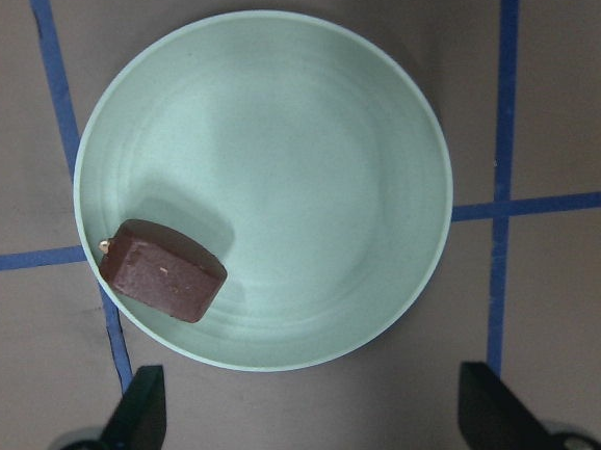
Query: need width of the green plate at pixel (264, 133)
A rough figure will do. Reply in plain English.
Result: Roughly 20 centimetres.
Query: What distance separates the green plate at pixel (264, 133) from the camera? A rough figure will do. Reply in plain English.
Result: It's roughly 27 centimetres from the lens.
